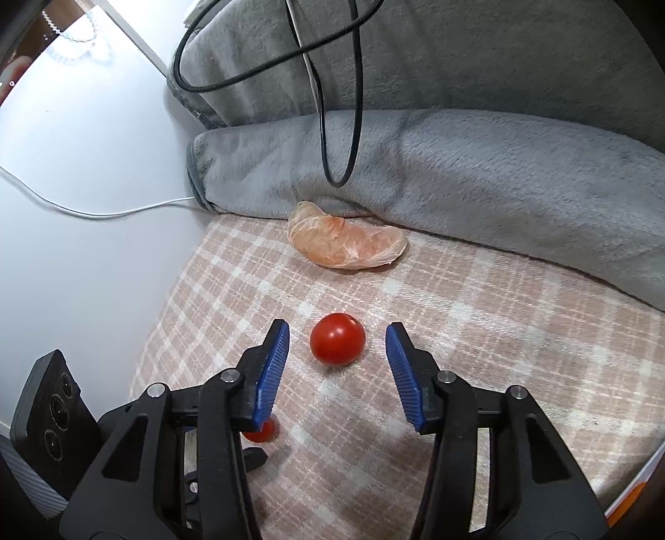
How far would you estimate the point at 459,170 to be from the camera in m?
0.12

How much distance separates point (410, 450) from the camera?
107mm

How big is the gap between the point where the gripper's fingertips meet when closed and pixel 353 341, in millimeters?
13

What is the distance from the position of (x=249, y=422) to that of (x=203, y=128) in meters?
0.36

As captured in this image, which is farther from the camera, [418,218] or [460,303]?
[418,218]

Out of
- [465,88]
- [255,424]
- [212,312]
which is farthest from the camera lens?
[212,312]

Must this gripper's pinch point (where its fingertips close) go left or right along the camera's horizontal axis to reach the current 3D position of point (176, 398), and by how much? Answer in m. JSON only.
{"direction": "left", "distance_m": 0.056}

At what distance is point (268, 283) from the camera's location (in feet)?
0.69

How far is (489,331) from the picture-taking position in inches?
4.72

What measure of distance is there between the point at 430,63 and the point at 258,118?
0.19 metres

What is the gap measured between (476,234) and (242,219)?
0.24 meters

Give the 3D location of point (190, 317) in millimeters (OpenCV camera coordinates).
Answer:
(-156, 60, 244)

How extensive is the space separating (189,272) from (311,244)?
0.651 feet

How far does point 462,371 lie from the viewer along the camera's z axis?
11.7 cm

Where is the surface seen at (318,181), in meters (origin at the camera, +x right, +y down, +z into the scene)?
(-0.011, -0.062, 0.190)

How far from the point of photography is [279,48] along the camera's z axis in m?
0.14

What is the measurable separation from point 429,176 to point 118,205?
1.111 feet

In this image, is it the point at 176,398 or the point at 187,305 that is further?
the point at 187,305

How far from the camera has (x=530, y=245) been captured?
115mm

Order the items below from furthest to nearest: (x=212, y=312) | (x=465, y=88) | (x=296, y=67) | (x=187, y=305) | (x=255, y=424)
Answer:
(x=187, y=305), (x=212, y=312), (x=296, y=67), (x=465, y=88), (x=255, y=424)

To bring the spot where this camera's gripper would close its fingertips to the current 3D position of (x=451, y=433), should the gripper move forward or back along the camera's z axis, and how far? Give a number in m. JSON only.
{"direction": "back", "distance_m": 0.080}

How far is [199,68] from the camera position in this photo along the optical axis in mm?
180

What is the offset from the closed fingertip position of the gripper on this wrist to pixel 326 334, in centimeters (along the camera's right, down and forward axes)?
(-0.5, 0.3, 0.8)

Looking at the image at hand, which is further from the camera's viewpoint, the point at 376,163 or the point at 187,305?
the point at 187,305

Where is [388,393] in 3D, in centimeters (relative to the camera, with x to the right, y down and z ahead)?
(3.1, 7.5, 13.0)

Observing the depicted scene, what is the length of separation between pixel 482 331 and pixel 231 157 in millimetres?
279

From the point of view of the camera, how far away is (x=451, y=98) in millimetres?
123
